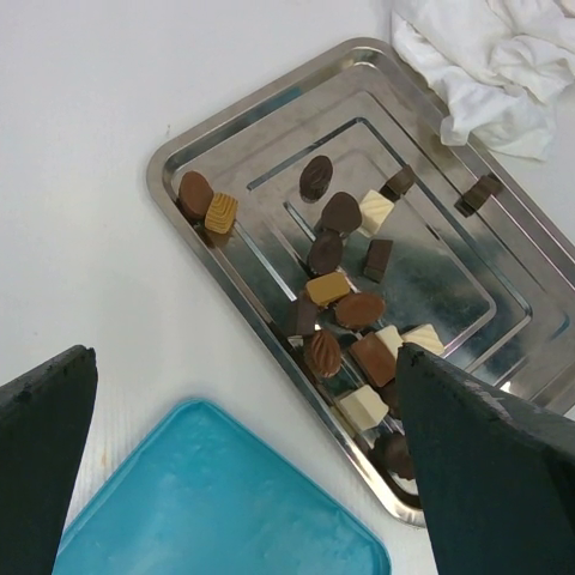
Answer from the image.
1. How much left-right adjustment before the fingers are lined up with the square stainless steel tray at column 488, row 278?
Right by 8 inches.
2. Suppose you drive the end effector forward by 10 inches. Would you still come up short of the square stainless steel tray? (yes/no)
No.
